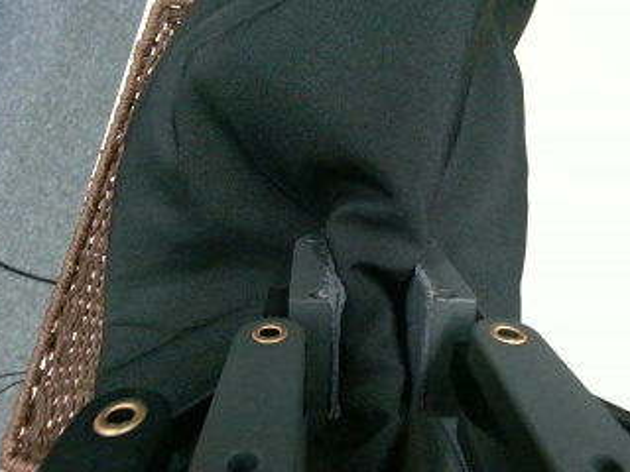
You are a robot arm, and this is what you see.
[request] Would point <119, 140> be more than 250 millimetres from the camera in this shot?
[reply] Yes.
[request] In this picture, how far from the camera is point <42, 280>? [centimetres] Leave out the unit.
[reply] 122.5
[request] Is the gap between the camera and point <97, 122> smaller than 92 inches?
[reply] Yes.
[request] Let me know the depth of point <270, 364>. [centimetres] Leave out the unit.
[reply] 6.3
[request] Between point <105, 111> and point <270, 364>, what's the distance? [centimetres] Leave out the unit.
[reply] 146.0
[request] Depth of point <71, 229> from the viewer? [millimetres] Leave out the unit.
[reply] 1243
